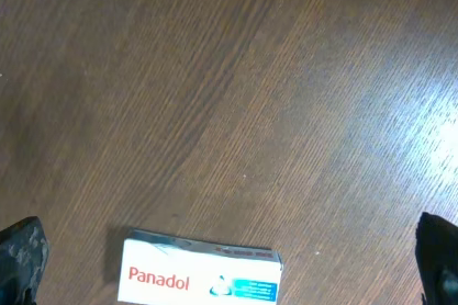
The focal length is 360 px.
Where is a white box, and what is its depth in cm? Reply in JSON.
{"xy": [180, 271], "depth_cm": 26.7}
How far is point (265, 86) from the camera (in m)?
0.287
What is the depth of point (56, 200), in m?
0.300
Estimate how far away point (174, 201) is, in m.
0.296
